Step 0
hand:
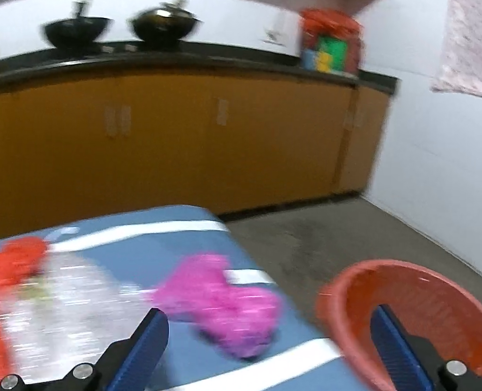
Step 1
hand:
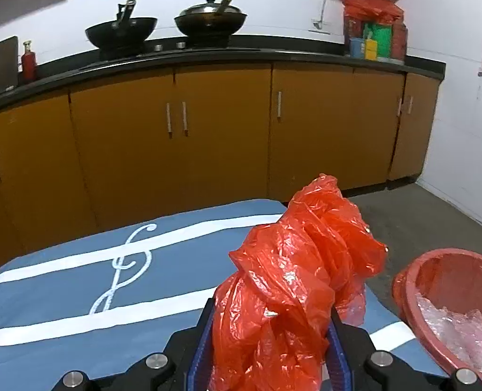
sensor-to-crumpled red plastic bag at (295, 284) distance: 0.094m.
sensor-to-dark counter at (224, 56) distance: 0.958m.
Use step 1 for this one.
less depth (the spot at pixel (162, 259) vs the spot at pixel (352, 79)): The spot at pixel (162, 259).
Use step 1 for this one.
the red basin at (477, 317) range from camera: 0.336m.
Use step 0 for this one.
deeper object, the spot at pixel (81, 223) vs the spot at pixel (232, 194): The spot at pixel (232, 194).
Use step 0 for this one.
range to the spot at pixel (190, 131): 1.106m.
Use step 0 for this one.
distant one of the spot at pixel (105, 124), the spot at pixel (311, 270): The spot at pixel (311, 270).
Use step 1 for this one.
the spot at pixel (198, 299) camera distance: 0.322m.
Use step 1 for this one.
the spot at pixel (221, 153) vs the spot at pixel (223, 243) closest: The spot at pixel (223, 243).
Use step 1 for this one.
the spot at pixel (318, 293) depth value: 0.092m.
